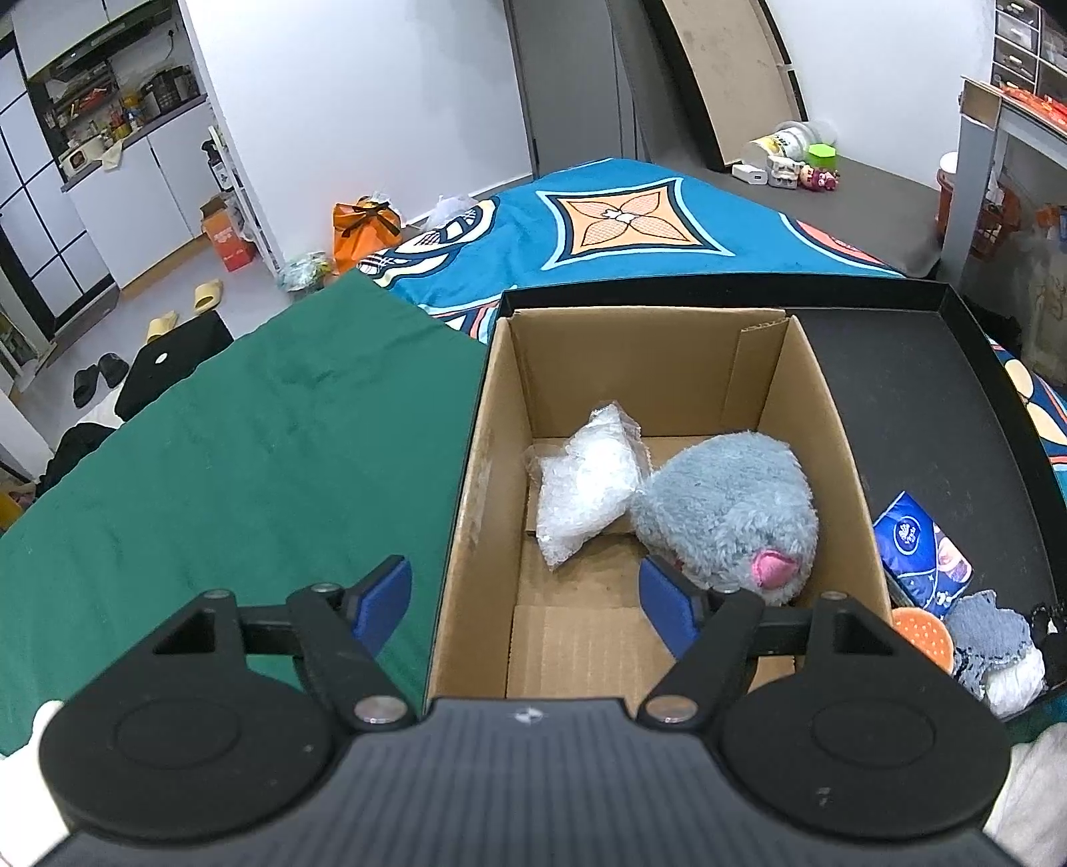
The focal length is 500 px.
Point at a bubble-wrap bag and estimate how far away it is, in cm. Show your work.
Pixel: (587, 481)
Endpoints: (535, 521), (640, 437)
Apparent size = sqrt((640 - 535)**2 + (521 - 437)**2) = 134 px
Physical size ~ 6.5 cm
Depth = focal length * physical size / apparent size = 500 * 6.5 / 134 = 24.3 cm
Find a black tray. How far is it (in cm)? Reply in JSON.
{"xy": [934, 399], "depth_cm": 27.1}
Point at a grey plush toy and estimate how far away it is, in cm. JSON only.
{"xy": [726, 513], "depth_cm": 16.9}
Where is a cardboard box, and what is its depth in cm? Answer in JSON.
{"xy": [667, 360], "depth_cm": 24.3}
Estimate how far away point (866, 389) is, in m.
0.288
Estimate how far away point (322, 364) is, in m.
0.412
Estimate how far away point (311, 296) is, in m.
0.494
